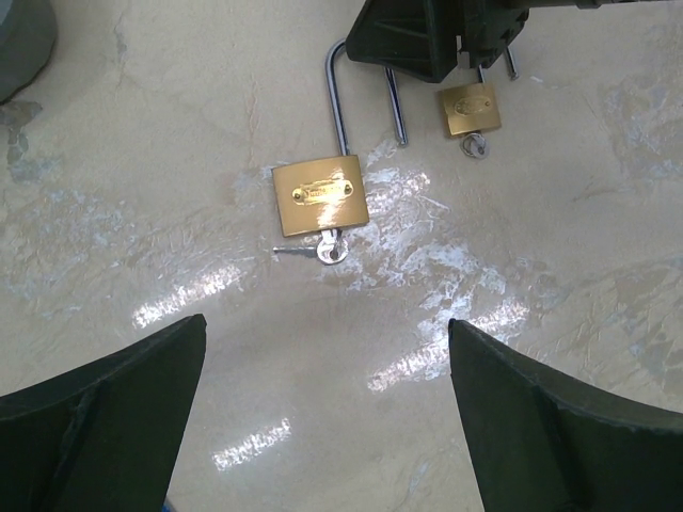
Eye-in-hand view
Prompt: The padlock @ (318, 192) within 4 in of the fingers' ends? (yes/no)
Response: No

